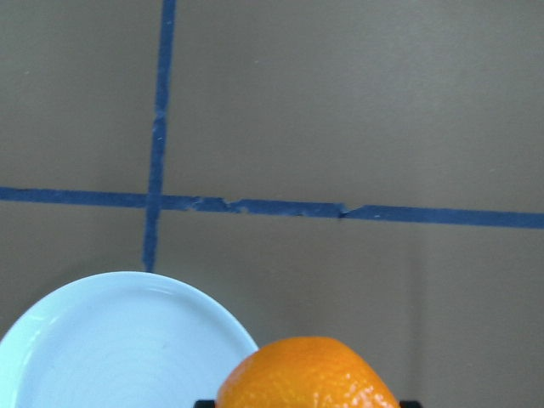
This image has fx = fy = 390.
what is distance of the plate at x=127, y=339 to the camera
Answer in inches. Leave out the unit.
10.0
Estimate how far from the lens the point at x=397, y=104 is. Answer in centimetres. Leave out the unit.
26.4
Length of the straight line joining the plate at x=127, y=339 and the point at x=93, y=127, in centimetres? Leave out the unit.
14.9
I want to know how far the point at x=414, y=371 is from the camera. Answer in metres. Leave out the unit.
0.241
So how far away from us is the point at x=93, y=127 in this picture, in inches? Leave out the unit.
11.0
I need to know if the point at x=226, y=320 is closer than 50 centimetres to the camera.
yep
